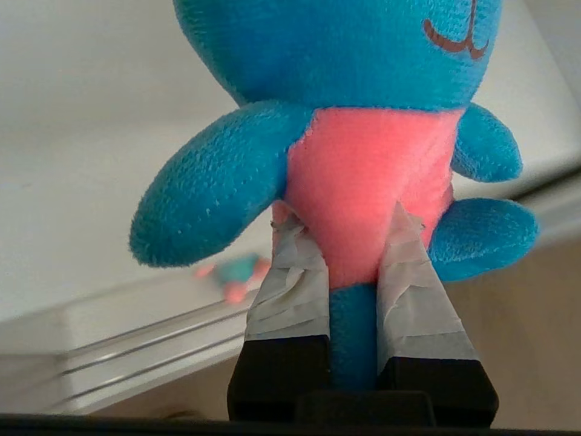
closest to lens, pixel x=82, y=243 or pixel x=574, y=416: Pixel x=82, y=243.
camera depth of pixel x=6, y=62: 34 centimetres.
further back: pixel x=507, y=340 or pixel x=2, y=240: Pixel x=507, y=340.
